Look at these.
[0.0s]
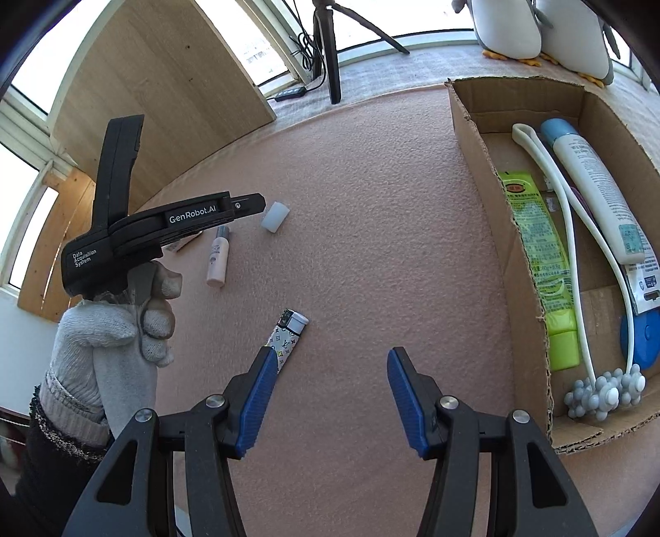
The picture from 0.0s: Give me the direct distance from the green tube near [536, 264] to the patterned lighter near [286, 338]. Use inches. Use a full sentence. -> Taking depth into account, the green tube near [536, 264] and the patterned lighter near [286, 338] are 7.3in apart.
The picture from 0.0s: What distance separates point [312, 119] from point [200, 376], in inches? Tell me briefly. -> The 3D distance between point [312, 119] and point [200, 376] comes to 13.9in.
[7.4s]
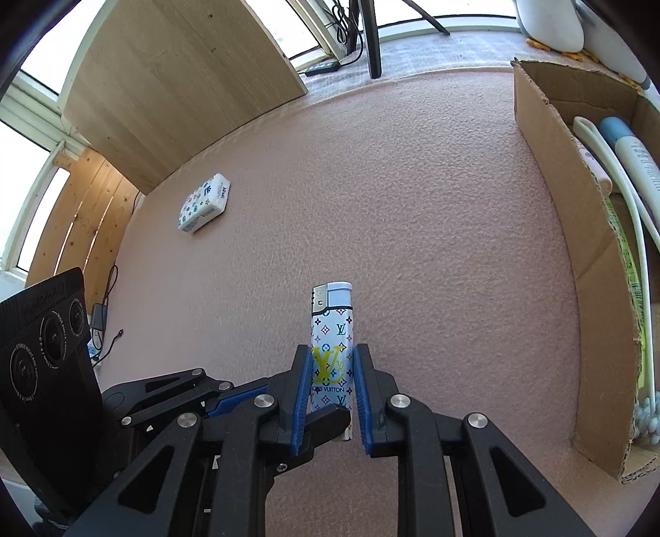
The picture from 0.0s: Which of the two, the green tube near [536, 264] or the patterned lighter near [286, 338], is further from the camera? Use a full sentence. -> Of the two, the green tube near [536, 264] and the patterned lighter near [286, 338], the farther is the patterned lighter.
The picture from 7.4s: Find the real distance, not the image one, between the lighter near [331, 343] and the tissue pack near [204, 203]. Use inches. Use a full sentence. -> distance from the lighter near [331, 343] to the tissue pack near [204, 203] is roughly 9.5in
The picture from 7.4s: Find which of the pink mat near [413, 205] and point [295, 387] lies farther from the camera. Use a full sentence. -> Between the pink mat near [413, 205] and point [295, 387], the one lying at greater depth is the pink mat near [413, 205].
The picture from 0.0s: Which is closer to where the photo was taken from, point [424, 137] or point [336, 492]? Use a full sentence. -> Of point [424, 137] and point [336, 492], the camera is closer to point [336, 492].
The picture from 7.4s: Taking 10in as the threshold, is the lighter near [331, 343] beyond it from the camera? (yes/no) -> No.
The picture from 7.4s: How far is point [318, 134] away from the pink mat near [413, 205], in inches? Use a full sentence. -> The 3D distance between point [318, 134] and the pink mat near [413, 205] comes to 6.0in.
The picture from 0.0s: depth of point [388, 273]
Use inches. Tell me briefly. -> The range from the camera to point [388, 273] is 7.3in.
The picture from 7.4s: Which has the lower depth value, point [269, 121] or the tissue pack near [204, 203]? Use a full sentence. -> Of the two, point [269, 121] and the tissue pack near [204, 203], the one nearest the camera is the tissue pack near [204, 203].
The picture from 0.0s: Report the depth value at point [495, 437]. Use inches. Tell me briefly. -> In camera coordinates, point [495, 437] has a depth of 2.4in.
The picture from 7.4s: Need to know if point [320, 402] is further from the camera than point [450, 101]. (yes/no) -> No.
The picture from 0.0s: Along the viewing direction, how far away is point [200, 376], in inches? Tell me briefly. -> Along the camera's viewing axis, point [200, 376] is 9.1in out.
